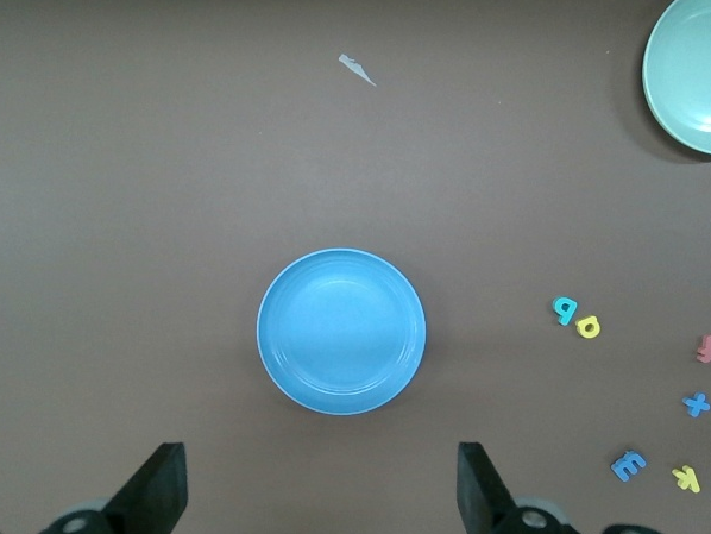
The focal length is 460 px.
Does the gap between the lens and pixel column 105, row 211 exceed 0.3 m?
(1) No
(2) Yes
2
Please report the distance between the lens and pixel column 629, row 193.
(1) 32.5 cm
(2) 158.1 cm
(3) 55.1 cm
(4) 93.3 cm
3
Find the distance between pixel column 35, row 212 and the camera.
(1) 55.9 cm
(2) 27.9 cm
1
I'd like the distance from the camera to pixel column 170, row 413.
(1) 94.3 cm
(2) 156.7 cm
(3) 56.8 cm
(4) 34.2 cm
3
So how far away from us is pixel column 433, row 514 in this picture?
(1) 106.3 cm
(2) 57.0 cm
2
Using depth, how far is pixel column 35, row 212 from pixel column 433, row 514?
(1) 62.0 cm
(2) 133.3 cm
1
